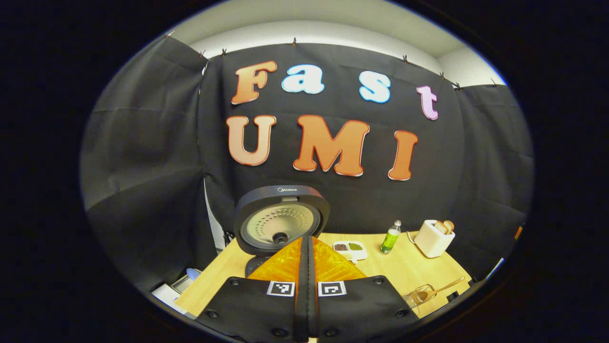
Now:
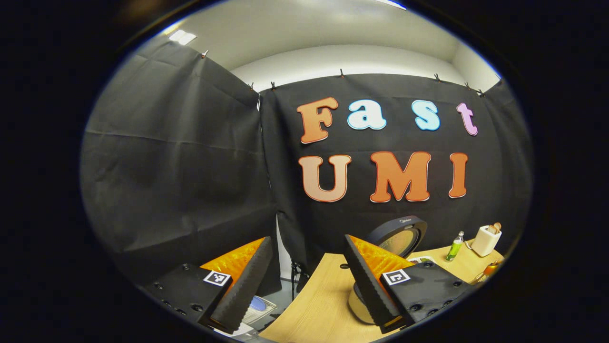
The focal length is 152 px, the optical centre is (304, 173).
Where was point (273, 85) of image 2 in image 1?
[224, 51]
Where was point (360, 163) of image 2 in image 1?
[286, 125]
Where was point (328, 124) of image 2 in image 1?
[261, 85]
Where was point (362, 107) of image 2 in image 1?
[302, 72]
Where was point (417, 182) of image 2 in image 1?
[349, 154]
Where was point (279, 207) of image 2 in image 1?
[207, 169]
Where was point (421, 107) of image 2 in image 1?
[371, 78]
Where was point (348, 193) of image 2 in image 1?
[270, 157]
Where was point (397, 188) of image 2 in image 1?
[324, 157]
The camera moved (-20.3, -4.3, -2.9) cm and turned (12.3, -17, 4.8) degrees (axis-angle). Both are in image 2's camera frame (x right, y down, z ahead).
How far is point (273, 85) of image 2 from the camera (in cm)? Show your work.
Same point in image 1: (224, 51)
Lens distortion: too large to triangulate
Depth ~ 109.6 cm
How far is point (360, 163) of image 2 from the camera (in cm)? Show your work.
Same point in image 1: (286, 125)
Lens distortion: too large to triangulate
Depth ~ 83.5 cm
